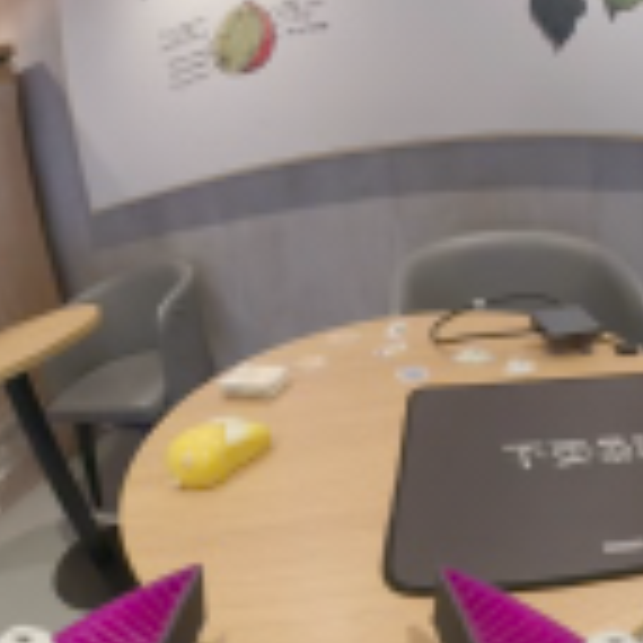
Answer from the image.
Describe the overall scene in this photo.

A rounded wooden table holds a dark rectangular item with white lettering, a yellow object, a small white object, some scattered small pieces and a black device with a cable. Gray chairs stand around it, in front of a wall that is gray below and white with printed artwork above. Two magenta gripper tips show at the bottom edge.

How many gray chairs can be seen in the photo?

Two chairs

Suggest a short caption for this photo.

Gripper view of a cluttered wooden table

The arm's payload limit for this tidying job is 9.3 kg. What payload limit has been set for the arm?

The arm's payload limit is 9.3 kg.

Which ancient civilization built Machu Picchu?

Machu Picchu was built by the Inca.

Depth check: which is nearer the camera, the spot at pixel (25, 470) or the smaller round side table near (14, 352)?

The smaller round side table near (14, 352).

